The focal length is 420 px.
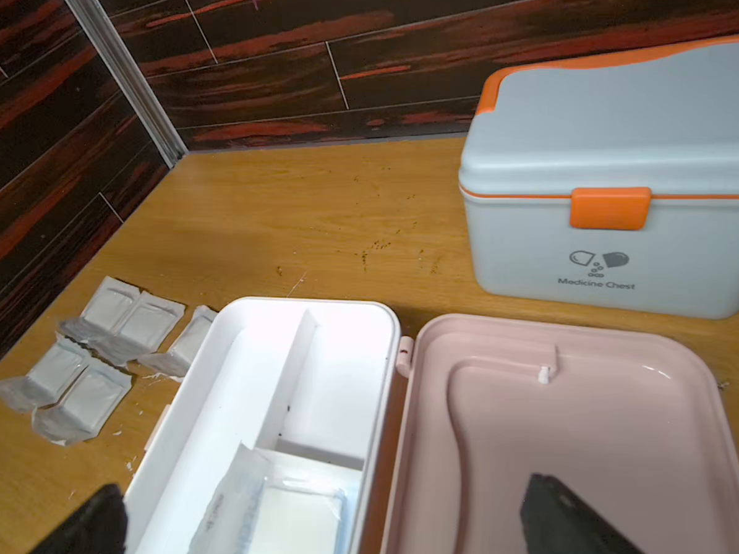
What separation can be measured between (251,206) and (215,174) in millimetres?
164

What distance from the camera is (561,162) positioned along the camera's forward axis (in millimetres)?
320

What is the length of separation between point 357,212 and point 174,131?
1.814ft

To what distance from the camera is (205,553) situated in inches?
8.37

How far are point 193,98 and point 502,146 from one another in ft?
2.23

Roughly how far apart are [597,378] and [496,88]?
253 mm

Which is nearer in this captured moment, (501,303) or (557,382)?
(557,382)

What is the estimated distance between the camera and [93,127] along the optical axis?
2.434 ft

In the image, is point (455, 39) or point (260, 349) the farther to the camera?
point (455, 39)

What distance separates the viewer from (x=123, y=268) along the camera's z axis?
64.2 cm

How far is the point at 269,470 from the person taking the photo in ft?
0.85

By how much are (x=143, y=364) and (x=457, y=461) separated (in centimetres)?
41.3

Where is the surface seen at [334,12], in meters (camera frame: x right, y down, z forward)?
(-0.052, -0.352, 0.581)

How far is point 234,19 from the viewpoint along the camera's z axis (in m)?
0.63

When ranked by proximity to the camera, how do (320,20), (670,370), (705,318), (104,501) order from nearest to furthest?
(104,501) → (670,370) → (705,318) → (320,20)

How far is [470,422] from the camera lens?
268mm

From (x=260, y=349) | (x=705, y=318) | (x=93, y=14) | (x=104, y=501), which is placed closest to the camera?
(x=104, y=501)

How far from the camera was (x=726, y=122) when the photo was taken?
0.963ft

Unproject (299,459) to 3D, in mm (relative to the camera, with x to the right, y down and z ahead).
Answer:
(-44, 103, 251)

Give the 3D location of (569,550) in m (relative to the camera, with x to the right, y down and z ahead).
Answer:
(0.040, 0.052, 0.091)

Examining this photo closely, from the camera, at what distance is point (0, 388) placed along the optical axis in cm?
49.3

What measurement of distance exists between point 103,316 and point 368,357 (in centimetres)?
47.5

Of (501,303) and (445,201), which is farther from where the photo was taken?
(445,201)
